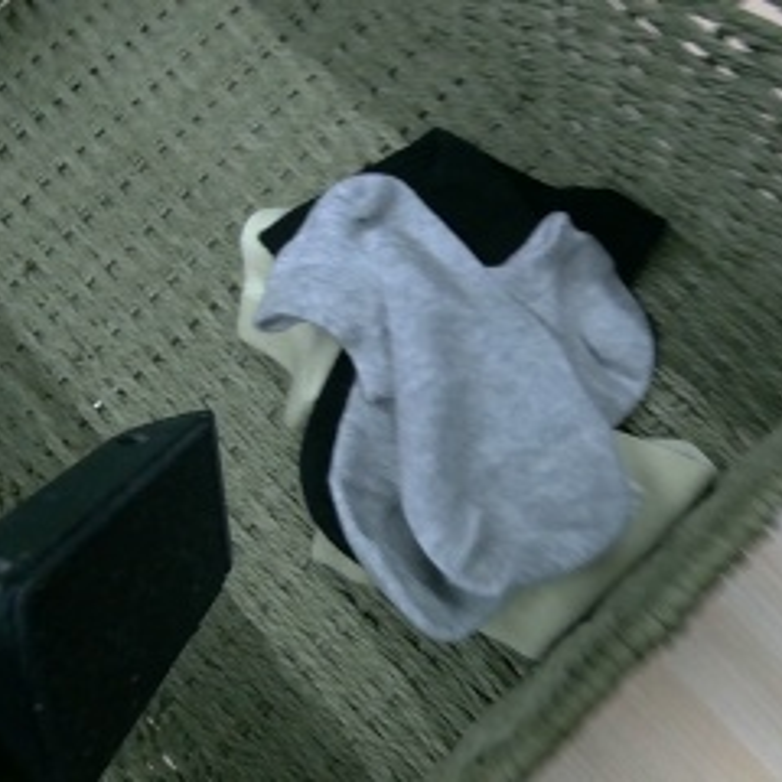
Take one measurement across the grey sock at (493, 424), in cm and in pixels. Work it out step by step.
Actual size ≈ 13.6 cm
Endpoints: (350, 181), (577, 566)
Size in the image = √((577 − 350)² + (566 − 181)²) = 447 px
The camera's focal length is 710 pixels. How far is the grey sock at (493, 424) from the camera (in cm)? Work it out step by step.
Distance = focal length × actual size / size in the image = 710 × 13.6 / 447 = 21.6 cm
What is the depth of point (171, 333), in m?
0.28
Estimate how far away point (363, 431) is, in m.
0.21
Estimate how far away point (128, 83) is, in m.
0.31
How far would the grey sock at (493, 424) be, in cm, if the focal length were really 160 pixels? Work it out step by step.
Distance = focal length × actual size / size in the image = 160 × 13.6 / 447 = 4.9 cm
